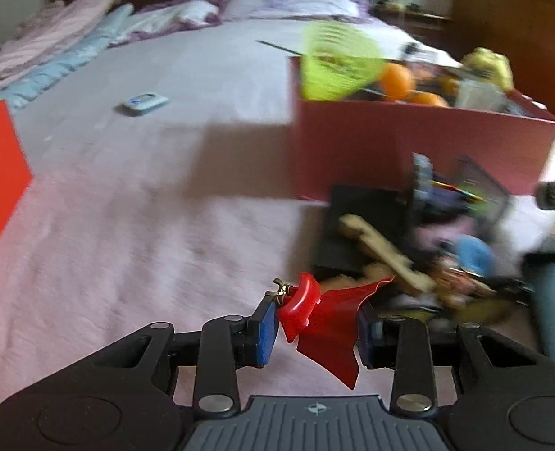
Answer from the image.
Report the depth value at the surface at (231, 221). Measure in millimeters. It's 276 millimetres away.
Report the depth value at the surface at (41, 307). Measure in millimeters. It's 210 millimetres away.
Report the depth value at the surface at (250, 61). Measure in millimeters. It's 695 millimetres away.
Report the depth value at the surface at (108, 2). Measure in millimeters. It's 1268 millimetres away.
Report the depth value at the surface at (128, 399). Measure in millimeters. It's 59 millimetres away.
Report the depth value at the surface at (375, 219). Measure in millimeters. It's 241 millimetres away.
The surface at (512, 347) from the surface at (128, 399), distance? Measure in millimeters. I get 97 millimetres.
